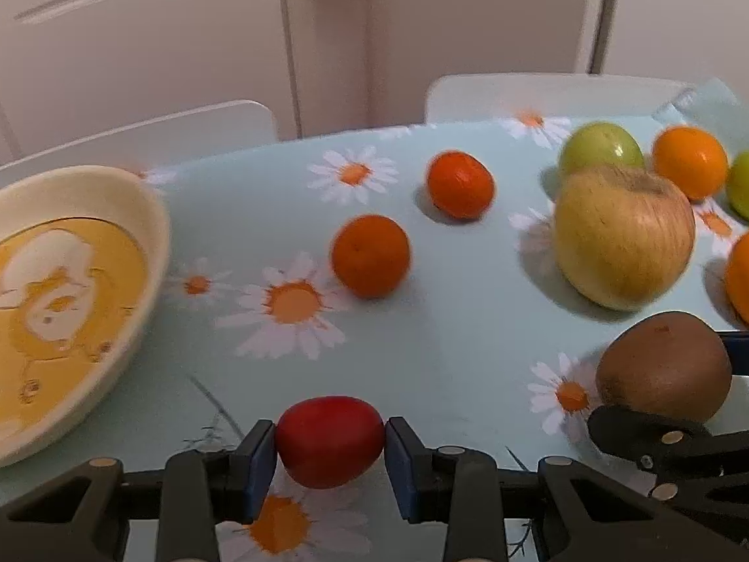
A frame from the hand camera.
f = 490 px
(1) I need the width of the small red fruit at (x=331, y=461).
(a) 2.3 in (b) 0.7 in (c) 1.3 in (d) 0.4 in
Solution: (c) 1.3 in
(2) depth from camera for the small red fruit at (x=331, y=461)
(a) 11.4 in (b) 5.5 in (c) 50.0 in (d) 23.9 in
Solution: (b) 5.5 in
(3) Where along the depth axis is the kiwi at (x=664, y=373), counting from the camera?
(a) 5.8 in (b) 24.3 in (c) 11.9 in (d) 2.9 in
Solution: (a) 5.8 in
(4) I want to know how far the daisy-print tablecloth at (x=435, y=327) is from the camera.
(a) 4.2 in (b) 34.5 in (c) 8.5 in (d) 17.1 in
Solution: (c) 8.5 in
(5) What is the distance between the camera and the cream oval bowl at (x=144, y=216)?
(a) 9.4 in (b) 5.7 in
Solution: (a) 9.4 in
